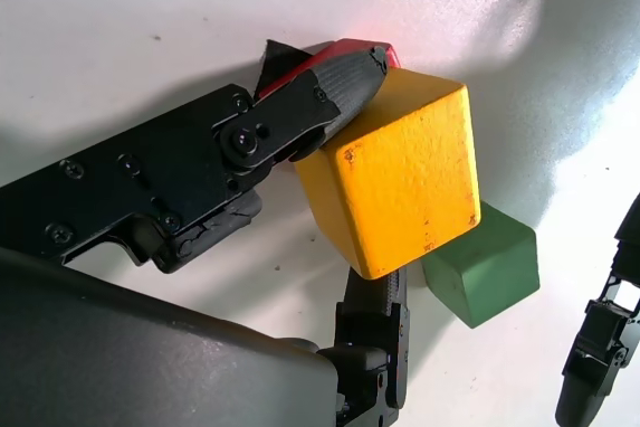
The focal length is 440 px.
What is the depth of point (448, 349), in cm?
31.8
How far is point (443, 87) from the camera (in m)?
0.122
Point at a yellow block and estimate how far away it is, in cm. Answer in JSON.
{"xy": [392, 184], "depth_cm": 12.3}
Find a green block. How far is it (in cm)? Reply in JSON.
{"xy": [484, 272], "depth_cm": 23.1}
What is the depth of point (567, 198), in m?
0.288
